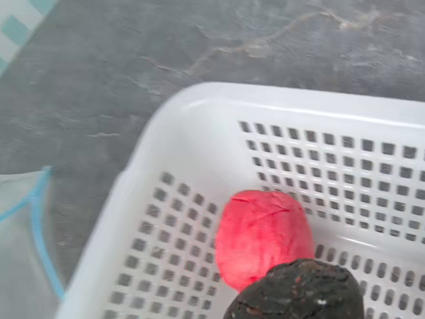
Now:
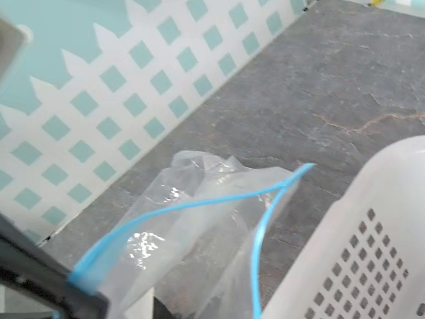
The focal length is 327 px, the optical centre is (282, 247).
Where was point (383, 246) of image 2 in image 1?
[196, 206]
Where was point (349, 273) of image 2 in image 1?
[158, 243]
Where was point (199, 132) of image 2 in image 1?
[17, 94]
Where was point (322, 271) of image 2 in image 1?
[118, 251]
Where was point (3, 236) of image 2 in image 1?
moved
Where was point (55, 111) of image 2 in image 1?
out of view
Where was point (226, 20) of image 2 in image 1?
out of view
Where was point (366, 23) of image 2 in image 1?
out of view
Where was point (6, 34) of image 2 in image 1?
out of view
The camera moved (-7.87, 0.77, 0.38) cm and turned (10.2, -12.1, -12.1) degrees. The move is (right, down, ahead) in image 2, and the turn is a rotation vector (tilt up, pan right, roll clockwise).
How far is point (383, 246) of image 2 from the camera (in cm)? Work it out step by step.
Match in image 1: (196, 206)
Lens distortion: small
With the camera's turn undone = (196, 206) rotated by (-10.2, 12.1, 12.1) degrees = (271, 255)
Parallax in x = 271 − 383 = -112 px
Pixels from centre = 271 − 282 = -11 px
Depth = (focal length × move right − pixels from centre × move ahead) / parallax = (327 × (-7.87) − (-11) × 0.38) / (-112) = (-2573.49 − (-4.18)) / (-112) = -2569.31 / (-112) = 22.9 cm
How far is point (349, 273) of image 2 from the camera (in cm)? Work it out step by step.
Match in image 1: (158, 243)
Lens distortion: small
With the camera's turn undone = (158, 243) rotated by (-10.2, 12.1, 12.1) degrees = (229, 282)
Parallax in x = 229 − 349 = -120 px
Pixels from centre = 229 − 282 = -53 px
Depth = (focal length × move right − pixels from centre × move ahead) / parallax = (327 × (-7.87) − (-53) × 0.38) / (-120) = (-2573.49 − (-20.14)) / (-120) = -2553.35 / (-120) = 21.3 cm
